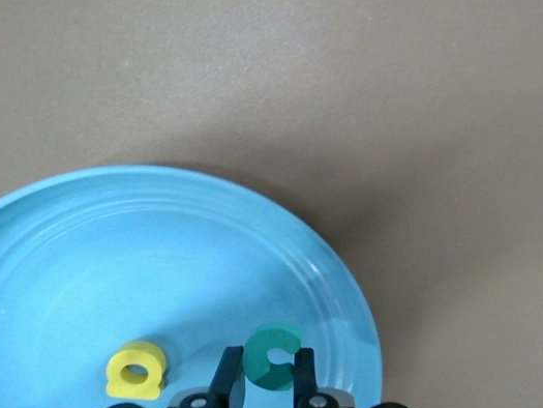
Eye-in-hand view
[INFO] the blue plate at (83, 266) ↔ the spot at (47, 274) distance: 1.5 cm
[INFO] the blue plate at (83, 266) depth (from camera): 17.3 cm
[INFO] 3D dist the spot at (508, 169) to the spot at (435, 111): 4.6 cm
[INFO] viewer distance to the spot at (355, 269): 18.7 cm
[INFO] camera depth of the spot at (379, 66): 17.1 cm
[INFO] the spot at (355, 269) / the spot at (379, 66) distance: 9.1 cm
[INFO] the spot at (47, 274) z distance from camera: 17.2 cm
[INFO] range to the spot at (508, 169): 18.2 cm
